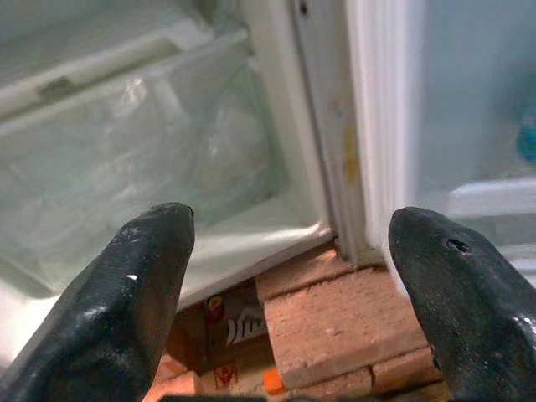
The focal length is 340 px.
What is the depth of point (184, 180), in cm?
41.9
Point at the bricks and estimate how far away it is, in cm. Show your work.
Position in the image: (335, 318)
Opposite edges: (328, 282), (356, 368)
Span in pixels = √((356 − 328)² + (368 − 282)²) = 90 px
Real span ≈ 10.2 cm
Distance = focal length × real span / span in pixels = 340 × 10.2 / 90 = 38.5 cm
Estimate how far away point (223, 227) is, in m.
0.460
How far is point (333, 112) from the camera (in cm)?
26.6
